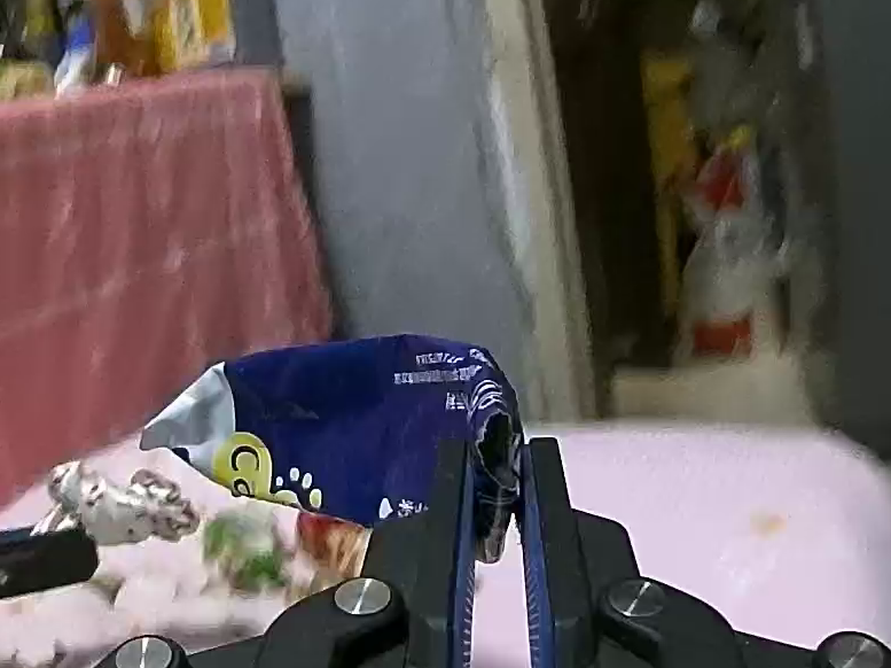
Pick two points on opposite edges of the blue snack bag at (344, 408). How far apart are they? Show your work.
Real size ≈ 4.0 cm
Endpoints: (318, 511), (362, 338)
Size in pixels = sqrt((362 - 318)^2 + (511 - 338)^2) = 179 px
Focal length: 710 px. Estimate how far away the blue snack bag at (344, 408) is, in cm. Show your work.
Distance = focal length * real size / size in pixels = 710 * 4.0 / 179 = 15.9 cm
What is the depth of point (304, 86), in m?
0.750
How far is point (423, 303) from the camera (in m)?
0.782
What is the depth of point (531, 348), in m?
0.764
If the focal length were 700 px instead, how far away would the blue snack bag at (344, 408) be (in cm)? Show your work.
Distance = focal length * real size / size in pixels = 700 * 4.0 / 179 = 15.6 cm
